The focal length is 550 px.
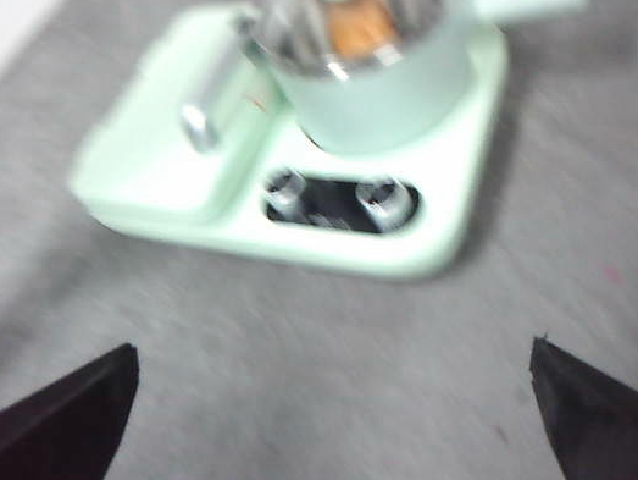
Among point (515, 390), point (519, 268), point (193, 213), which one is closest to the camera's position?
point (515, 390)

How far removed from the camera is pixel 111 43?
0.841 meters

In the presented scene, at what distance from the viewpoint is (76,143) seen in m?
0.714

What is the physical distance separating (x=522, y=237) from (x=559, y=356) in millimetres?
322

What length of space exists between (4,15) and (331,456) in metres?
1.341

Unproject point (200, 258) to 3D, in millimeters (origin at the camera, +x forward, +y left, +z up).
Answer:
(521, 111, -17)

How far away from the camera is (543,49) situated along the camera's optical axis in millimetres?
518

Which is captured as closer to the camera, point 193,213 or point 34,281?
point 193,213

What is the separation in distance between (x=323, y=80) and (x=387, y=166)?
8.6 centimetres

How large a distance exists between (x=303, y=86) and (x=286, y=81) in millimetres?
17

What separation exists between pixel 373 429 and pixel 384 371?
40mm

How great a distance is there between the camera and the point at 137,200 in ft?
1.524

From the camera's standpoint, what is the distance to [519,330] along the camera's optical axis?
0.376 meters

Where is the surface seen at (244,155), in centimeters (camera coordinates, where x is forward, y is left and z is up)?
(46.5, 6.3, 7.1)

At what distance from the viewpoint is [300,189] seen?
42.3 cm

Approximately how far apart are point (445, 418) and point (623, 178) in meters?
0.226

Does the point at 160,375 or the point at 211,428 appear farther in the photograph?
the point at 160,375

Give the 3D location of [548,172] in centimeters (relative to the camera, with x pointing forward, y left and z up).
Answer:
(43.8, -18.5, 5.4)

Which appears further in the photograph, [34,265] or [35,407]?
[34,265]

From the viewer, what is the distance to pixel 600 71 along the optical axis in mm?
479

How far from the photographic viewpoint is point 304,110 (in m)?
0.427

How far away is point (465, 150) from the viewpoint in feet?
1.338

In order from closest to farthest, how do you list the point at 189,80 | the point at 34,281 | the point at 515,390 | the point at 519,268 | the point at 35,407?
the point at 35,407, the point at 515,390, the point at 519,268, the point at 189,80, the point at 34,281
